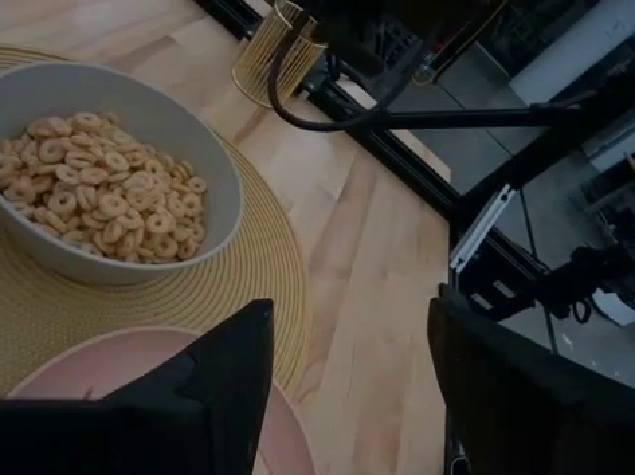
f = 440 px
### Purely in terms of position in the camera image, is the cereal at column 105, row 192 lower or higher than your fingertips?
In the camera image, the cereal at column 105, row 192 appears higher than the fingertips.

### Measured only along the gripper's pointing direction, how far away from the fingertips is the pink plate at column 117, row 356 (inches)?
Approx. 4.9 in.

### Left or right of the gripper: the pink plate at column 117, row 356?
That's left.

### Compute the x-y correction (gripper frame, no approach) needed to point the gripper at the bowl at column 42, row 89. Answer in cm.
It's 19.2 cm left and 5.5 cm up.

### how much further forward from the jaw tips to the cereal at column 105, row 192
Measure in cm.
Around 17.0 cm forward.

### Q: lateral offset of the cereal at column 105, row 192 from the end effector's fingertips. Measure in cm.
Best guess: 14.5 cm left.

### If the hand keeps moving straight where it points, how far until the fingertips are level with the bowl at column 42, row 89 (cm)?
Around 20.3 cm to go.

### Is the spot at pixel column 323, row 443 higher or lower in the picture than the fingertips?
The spot at pixel column 323, row 443 is lower in the picture.

